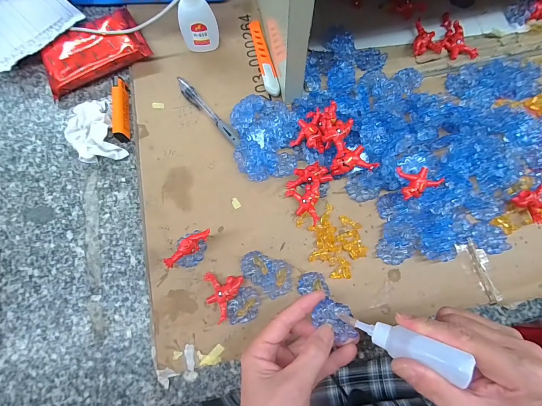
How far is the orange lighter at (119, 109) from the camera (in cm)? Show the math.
Edge pixels: (120, 77), (121, 142)
Physical size parallel to the image plane ≈ 8.0 cm
Apparent size = √((121 − 120)² + (142 − 77)²) = 65 px
Focal length ≈ 290 px
Distance = focal length × physical size / apparent size = 290 × 8.0 / 65 = 35.7 cm
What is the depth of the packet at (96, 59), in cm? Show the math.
Edge pixels: (47, 76), (141, 32)
Physical size parallel to the image plane ≈ 13.4 cm
Apparent size = √((141 − 47)² + (76 − 32)²) = 104 px
Distance = focal length × physical size / apparent size = 290 × 13.4 / 104 = 37.4 cm
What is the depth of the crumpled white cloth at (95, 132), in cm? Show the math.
Edge pixels: (93, 100), (115, 160)
Physical size parallel to the image plane ≈ 7.7 cm
Apparent size = √((115 − 93)² + (160 − 100)²) = 64 px
Distance = focal length × physical size / apparent size = 290 × 7.7 / 64 = 34.9 cm
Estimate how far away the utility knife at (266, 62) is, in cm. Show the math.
Edge pixels: (254, 20), (275, 96)
Physical size parallel to the image plane ≈ 10.2 cm
Apparent size = √((275 − 254)² + (96 − 20)²) = 79 px
Distance = focal length × physical size / apparent size = 290 × 10.2 / 79 = 37.4 cm
